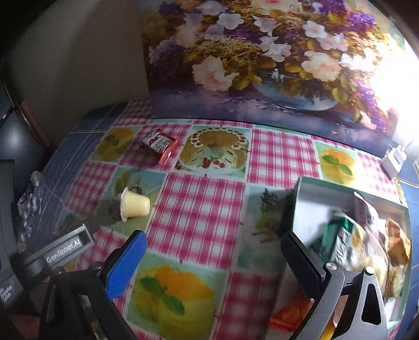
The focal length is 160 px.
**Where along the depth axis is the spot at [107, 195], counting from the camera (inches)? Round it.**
About 10 in

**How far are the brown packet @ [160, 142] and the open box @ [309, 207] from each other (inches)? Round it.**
About 10 in

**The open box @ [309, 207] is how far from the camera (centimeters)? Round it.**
About 20 cm

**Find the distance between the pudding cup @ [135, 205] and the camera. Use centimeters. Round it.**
About 20 cm

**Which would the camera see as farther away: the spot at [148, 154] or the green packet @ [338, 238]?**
The spot at [148, 154]

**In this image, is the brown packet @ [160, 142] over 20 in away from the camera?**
No

